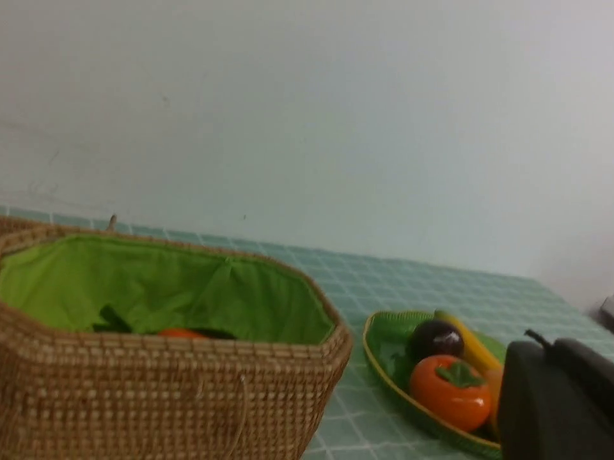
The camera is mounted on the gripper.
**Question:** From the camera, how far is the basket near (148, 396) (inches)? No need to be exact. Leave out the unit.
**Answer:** 14

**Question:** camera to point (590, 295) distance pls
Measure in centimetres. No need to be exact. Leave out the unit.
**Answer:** 136

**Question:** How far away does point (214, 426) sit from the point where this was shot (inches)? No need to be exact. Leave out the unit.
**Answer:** 15

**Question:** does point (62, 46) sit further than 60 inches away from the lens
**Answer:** no

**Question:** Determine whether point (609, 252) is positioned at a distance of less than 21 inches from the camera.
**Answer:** no

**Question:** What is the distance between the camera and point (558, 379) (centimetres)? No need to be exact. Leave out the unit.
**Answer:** 10

